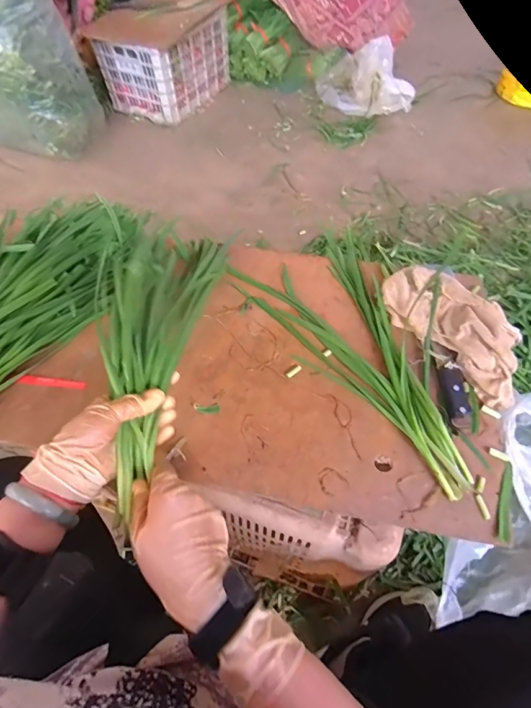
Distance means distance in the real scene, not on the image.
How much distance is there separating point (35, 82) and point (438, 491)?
1.620 meters

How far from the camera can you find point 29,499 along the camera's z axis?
34.7 cm

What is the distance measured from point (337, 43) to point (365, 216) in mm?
1043

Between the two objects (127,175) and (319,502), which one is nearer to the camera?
(319,502)

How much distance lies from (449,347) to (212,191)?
1116 mm

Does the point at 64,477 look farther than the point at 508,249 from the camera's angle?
No

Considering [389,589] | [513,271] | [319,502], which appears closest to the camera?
[319,502]

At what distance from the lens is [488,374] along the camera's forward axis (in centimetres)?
50.3

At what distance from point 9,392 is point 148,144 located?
1.287 meters

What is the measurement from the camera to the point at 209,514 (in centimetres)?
34.4

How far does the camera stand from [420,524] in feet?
1.447

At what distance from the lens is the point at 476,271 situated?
108.5 centimetres

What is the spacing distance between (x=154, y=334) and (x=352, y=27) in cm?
205.1

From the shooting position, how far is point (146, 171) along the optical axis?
4.625ft

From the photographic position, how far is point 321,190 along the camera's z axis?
1.368 metres

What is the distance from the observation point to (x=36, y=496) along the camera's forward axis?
1.148ft

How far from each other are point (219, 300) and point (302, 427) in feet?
0.771

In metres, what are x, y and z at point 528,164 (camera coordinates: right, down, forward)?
(0.977, -0.705, 1.438)

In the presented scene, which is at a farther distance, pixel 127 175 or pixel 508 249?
pixel 127 175

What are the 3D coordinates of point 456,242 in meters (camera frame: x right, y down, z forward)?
(0.593, -0.345, 1.199)

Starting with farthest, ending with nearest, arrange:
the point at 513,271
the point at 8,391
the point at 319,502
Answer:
the point at 513,271, the point at 8,391, the point at 319,502

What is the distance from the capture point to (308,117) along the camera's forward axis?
1.635 metres

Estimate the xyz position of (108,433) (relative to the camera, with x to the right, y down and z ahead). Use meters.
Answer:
(-0.153, 0.078, 0.377)
